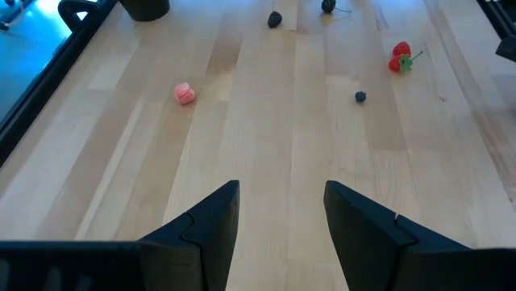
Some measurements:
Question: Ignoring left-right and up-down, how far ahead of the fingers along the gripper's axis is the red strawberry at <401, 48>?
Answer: 12.7 inches.

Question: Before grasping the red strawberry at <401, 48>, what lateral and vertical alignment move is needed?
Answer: 8.0 inches to the right; 2.5 inches up.

